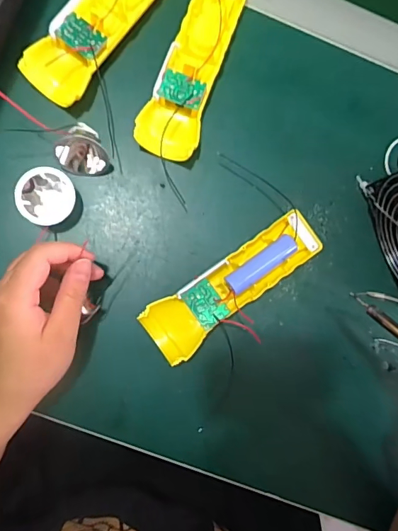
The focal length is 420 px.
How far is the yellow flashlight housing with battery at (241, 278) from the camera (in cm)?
35.9
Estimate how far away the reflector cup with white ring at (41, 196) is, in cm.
34.6
